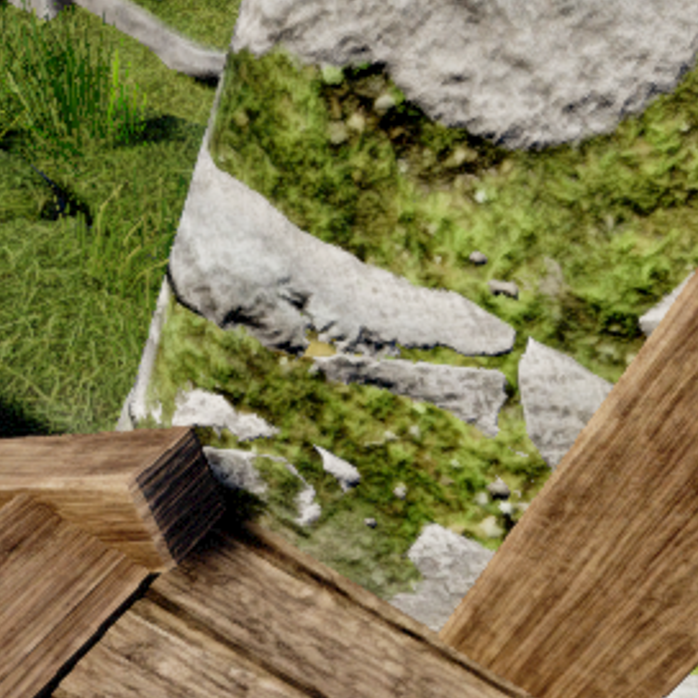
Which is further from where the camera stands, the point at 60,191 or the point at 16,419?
the point at 60,191

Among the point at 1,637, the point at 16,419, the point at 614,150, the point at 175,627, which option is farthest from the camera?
the point at 16,419

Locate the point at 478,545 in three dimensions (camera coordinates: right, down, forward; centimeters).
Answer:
(25, 37, 150)

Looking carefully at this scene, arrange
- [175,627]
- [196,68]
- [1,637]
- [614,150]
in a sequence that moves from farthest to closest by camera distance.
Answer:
[196,68] > [175,627] > [1,637] > [614,150]

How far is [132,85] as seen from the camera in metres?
6.38

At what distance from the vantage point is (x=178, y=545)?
1508 mm

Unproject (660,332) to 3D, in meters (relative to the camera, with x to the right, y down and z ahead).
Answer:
(0.47, -0.02, 1.17)

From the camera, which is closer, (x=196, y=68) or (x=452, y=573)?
(x=452, y=573)

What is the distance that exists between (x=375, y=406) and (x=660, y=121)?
0.68 meters

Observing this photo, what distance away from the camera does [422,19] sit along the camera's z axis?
45.0 inches

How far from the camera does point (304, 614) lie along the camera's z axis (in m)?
1.57

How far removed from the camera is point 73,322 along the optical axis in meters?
3.66

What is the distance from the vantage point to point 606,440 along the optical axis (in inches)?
50.3

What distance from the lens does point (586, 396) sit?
1275 mm

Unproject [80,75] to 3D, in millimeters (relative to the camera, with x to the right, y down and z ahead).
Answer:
(-1396, -1460, 4752)

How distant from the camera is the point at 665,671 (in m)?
1.43

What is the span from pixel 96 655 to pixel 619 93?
1181 mm

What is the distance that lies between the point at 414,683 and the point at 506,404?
589 mm

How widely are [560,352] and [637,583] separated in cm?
46

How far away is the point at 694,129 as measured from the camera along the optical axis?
3.43 ft

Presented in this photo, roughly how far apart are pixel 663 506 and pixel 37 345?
9.53 feet

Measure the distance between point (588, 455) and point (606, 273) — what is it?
0.32 metres

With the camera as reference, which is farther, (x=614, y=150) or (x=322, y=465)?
(x=322, y=465)
